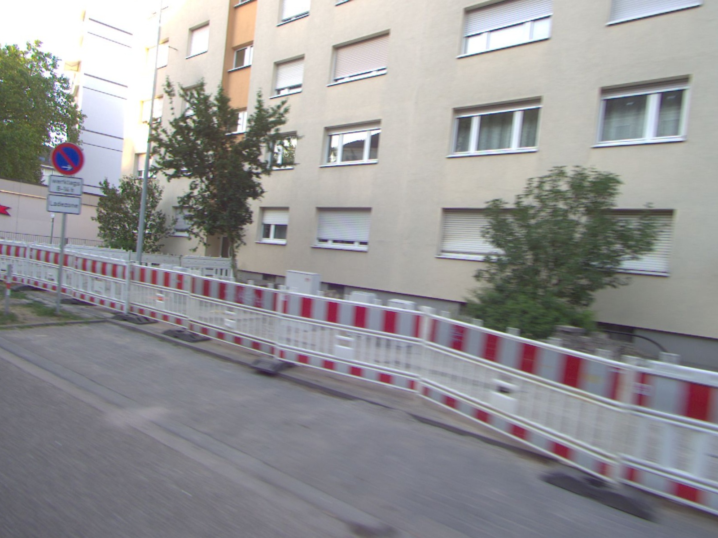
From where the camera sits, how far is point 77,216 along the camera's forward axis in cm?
823

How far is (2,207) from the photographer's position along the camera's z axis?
1129 inches

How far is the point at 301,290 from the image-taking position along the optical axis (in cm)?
1026

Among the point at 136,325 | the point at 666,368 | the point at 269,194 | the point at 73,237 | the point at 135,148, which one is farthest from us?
the point at 73,237

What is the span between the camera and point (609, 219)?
1032 centimetres

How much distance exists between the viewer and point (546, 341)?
737 centimetres

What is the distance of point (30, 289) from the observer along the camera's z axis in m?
10.7

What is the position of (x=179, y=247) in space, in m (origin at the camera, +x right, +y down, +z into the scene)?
(-8.47, -0.98, 20.95)

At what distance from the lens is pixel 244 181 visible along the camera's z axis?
12.7 m

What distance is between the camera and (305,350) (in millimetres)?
7011

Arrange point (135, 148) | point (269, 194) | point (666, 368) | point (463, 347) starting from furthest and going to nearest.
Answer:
point (135, 148) > point (269, 194) > point (666, 368) > point (463, 347)

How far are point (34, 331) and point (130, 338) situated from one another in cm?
148

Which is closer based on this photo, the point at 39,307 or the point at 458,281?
the point at 39,307

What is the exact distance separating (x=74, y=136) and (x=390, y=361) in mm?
46185

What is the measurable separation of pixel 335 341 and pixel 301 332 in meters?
1.58

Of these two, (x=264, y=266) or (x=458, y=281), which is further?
(x=264, y=266)

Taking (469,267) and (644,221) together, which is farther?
(469,267)

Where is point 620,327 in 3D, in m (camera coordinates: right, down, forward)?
(6.01, 1.29, 10.15)

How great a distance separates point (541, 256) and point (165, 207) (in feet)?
62.5

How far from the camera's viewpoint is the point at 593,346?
704cm

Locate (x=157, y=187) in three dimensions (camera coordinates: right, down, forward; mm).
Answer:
(-10154, -3935, 22434)

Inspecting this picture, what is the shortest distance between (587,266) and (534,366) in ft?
17.7

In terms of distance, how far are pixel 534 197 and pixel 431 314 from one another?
3643mm
